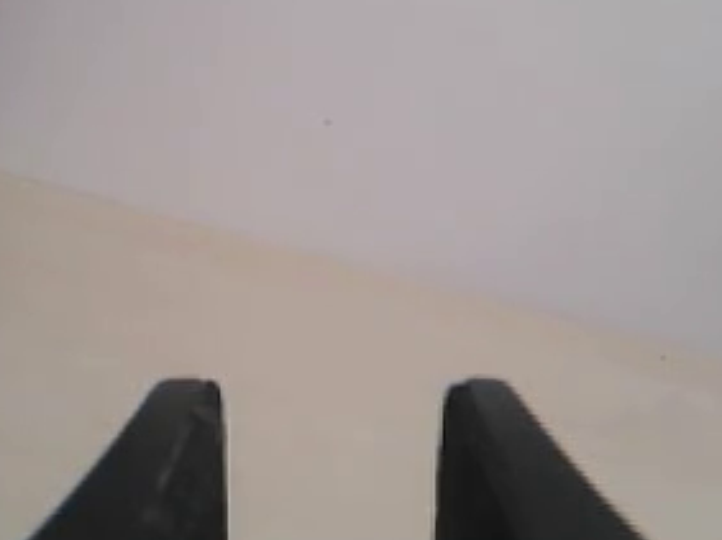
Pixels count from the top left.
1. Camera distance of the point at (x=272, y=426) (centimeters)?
around 54.2 centimetres
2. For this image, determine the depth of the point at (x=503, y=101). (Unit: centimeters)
around 66.9 centimetres
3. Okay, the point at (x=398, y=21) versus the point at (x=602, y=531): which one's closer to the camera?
the point at (x=602, y=531)
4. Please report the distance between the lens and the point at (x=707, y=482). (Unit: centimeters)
around 62.7 centimetres
